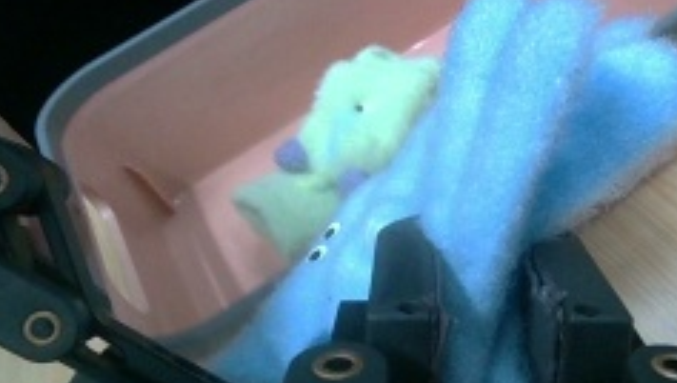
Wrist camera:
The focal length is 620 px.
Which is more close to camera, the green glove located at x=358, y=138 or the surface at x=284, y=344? the surface at x=284, y=344
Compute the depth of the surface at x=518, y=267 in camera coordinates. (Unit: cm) ~8.8 cm
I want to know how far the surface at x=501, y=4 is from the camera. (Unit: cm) ~9.1 cm
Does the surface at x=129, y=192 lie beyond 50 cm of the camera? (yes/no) no
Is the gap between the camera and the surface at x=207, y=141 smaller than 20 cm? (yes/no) no
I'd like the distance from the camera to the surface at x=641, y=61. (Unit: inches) ~3.3 in
